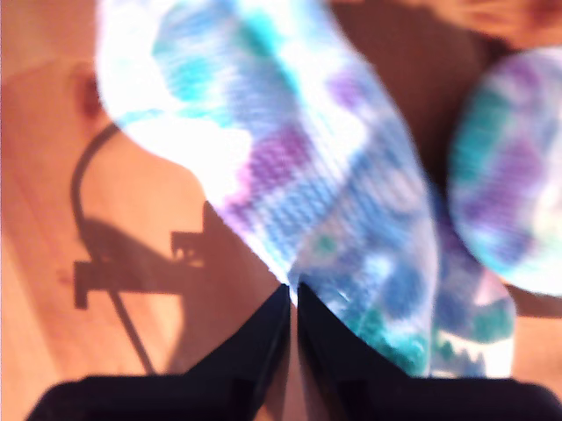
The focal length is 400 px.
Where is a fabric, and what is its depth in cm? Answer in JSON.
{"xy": [506, 155], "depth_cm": 10.7}
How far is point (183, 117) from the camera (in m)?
0.125
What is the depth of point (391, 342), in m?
0.115
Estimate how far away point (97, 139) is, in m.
0.152
